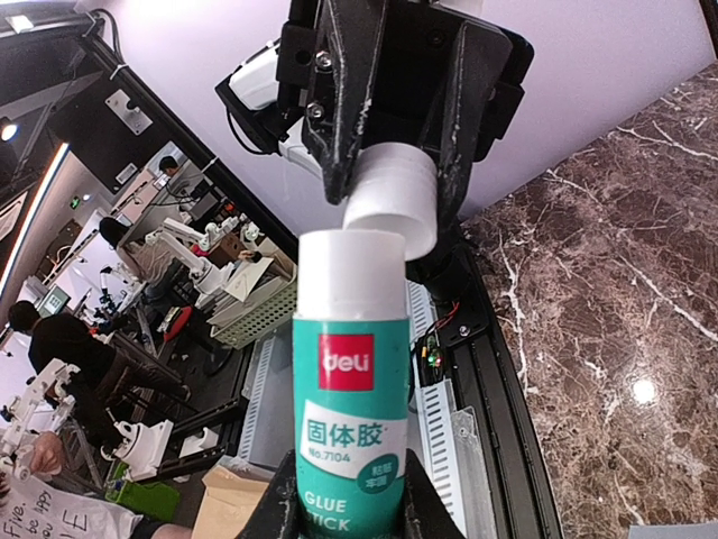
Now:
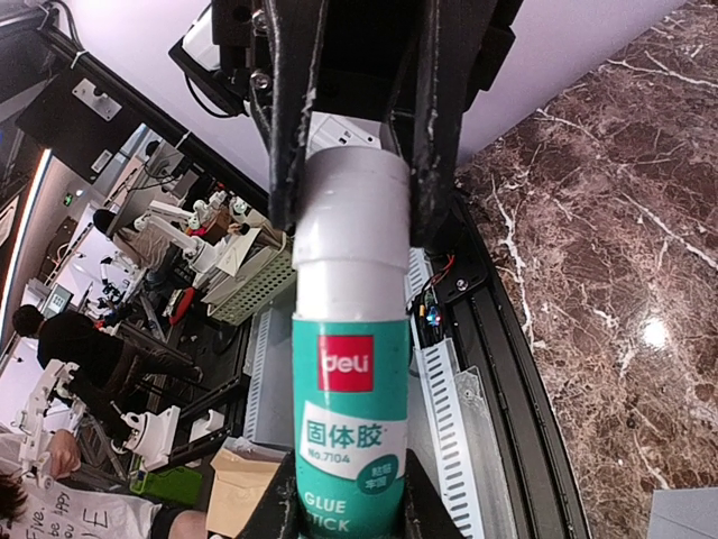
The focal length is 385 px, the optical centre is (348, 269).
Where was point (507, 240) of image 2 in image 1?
[509, 293]
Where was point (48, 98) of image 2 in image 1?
[82, 104]
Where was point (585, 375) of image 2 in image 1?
[572, 420]
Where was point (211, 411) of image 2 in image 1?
[206, 429]
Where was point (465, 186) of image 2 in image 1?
[473, 238]
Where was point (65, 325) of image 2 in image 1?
[60, 326]
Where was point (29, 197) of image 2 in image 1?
[37, 194]
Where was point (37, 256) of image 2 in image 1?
[37, 254]
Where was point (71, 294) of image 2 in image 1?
[68, 297]
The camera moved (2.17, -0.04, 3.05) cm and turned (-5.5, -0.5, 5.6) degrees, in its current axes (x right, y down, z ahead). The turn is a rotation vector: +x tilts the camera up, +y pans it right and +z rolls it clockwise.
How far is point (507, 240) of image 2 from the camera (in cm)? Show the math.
In image 1: (509, 293)
Lens distortion: too large to triangulate
Depth by eye ≈ 45.1 cm
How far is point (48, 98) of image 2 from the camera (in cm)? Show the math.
In image 1: (82, 104)
Lens distortion: too large to triangulate
Depth by eye ≈ 55.9 cm
